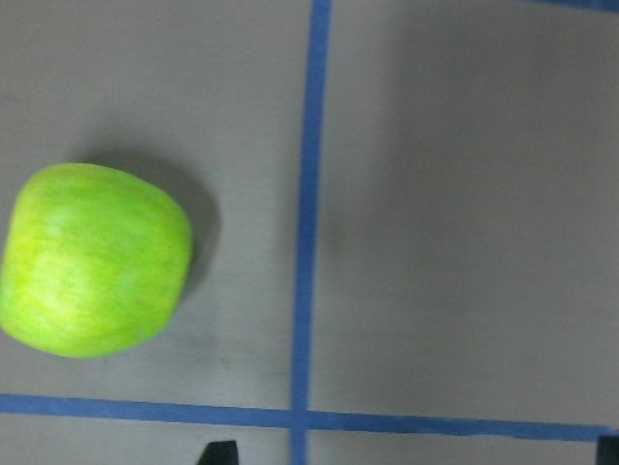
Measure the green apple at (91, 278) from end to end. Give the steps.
True size ≈ 8.0 cm
Edges: (74, 357), (116, 169)
Size in the image = sqrt((116 - 74)^2 + (357 - 169)^2) = 193 px
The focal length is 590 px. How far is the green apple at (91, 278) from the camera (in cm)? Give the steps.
Distance from the camera = focal length * true size / size in the image = 590 * 8.0 / 193 = 24.5 cm
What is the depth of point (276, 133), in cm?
29.9
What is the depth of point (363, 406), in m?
0.321
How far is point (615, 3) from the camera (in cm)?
30.7
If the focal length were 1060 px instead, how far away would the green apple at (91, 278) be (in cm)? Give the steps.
Distance from the camera = focal length * true size / size in the image = 1060 * 8.0 / 193 = 43.9 cm
